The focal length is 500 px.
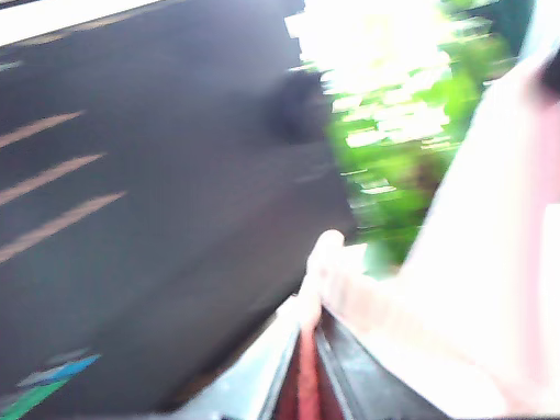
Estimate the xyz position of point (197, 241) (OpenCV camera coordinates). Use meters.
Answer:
(-0.069, 0.027, 0.415)

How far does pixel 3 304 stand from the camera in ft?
1.028

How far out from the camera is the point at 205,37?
411mm

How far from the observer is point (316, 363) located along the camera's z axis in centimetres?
11.4

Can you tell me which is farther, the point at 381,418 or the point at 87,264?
the point at 87,264

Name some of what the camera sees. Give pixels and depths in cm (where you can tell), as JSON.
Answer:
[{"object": "towel", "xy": [458, 307]}, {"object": "monitor", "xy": [97, 219], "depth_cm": 35.6}]

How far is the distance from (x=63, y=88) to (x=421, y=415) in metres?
0.331

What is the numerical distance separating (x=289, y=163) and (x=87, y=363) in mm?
253

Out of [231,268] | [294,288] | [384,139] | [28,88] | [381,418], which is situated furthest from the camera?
[384,139]

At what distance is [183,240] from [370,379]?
0.329 metres

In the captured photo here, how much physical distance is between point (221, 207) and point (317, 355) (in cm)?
32.7

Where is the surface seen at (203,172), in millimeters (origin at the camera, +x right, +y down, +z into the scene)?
(-64, -31, 418)

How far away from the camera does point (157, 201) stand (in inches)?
15.30

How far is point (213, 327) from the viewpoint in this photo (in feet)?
1.407

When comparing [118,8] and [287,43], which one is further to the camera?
[287,43]

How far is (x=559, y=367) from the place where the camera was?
1.505 feet

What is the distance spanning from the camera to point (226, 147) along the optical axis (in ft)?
1.425

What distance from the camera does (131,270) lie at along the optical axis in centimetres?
37.3
